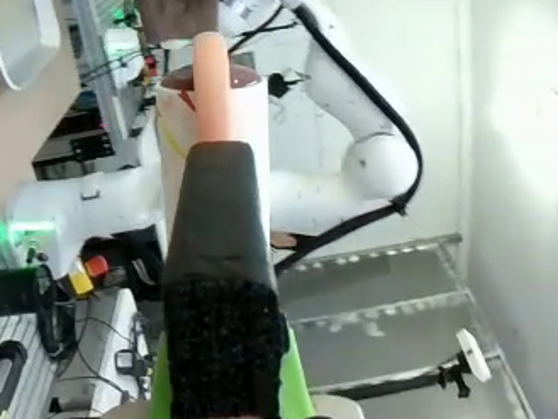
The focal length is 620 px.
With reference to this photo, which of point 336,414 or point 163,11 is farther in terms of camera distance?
point 163,11

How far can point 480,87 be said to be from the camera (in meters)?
3.692

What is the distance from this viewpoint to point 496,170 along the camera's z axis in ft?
12.086

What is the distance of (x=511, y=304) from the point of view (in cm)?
363.5

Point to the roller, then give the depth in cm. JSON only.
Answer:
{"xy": [212, 114], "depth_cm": 16.0}

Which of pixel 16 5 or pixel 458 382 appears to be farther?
pixel 16 5

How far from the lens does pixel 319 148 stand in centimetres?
396.0

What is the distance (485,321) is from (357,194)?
10.585 ft

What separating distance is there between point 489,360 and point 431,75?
183.7 cm

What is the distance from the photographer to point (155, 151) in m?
2.326

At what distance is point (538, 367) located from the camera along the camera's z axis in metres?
3.259

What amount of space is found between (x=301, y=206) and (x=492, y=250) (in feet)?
10.359

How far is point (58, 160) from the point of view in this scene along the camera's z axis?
2.120 meters

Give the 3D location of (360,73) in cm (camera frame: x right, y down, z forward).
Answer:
(14.4, -23.0, 104.1)

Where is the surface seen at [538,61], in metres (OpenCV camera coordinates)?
(1.328, -0.710, 2.871)

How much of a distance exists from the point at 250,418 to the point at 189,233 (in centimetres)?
3.5

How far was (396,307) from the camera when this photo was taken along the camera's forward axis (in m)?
4.054
